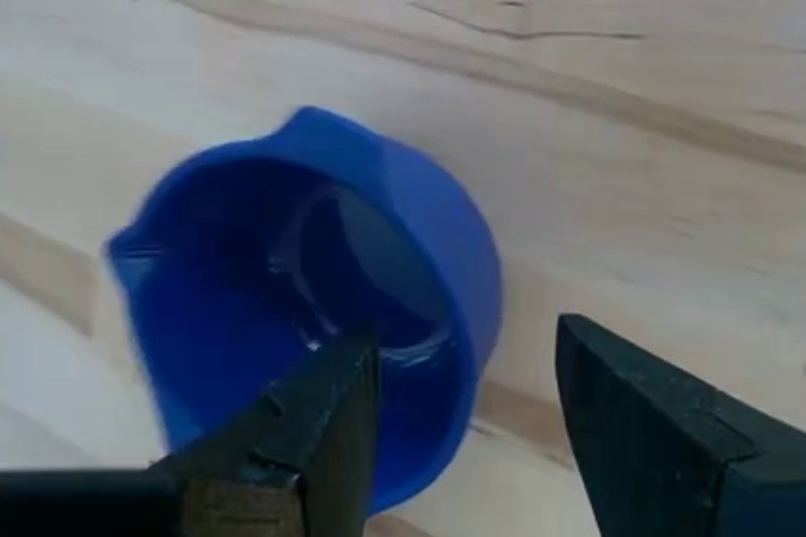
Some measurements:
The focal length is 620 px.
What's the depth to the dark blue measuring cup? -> around 156mm
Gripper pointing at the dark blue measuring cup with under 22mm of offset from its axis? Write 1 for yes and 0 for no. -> 0
